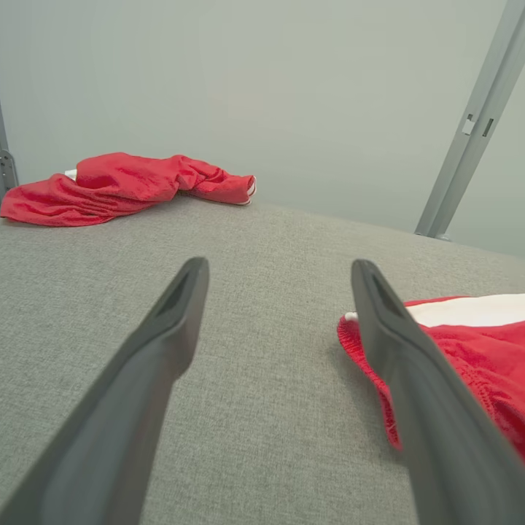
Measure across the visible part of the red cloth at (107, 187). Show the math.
Actual size ≈ 26.0 cm
Opposite edges: (2, 202), (226, 172)
Apparent size = √((226 - 2)² + (202 - 172)²) = 226 px
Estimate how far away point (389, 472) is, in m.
0.200
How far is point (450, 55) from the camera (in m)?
0.626
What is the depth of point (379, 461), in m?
0.204
